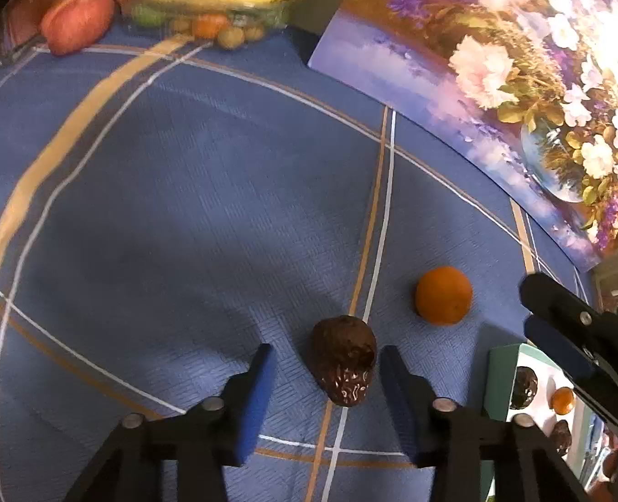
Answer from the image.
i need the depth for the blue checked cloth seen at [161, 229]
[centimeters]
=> approx. 13.2 centimeters
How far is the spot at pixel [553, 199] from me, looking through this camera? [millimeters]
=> approx. 268 millimeters
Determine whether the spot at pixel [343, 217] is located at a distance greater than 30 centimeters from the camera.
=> no
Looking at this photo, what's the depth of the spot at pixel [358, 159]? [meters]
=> approx. 0.197 meters
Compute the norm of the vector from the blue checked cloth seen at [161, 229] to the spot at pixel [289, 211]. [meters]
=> approx. 0.072 meters
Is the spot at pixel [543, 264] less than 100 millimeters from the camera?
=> no
